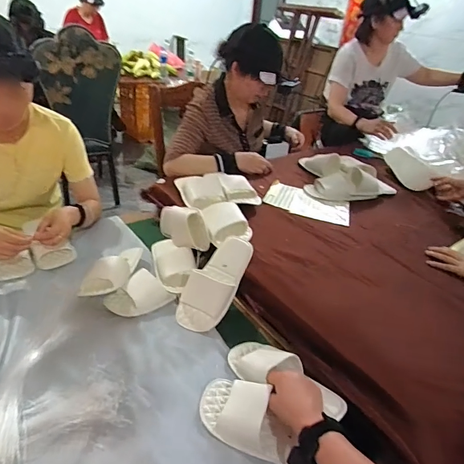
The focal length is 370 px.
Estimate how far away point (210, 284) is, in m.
0.809
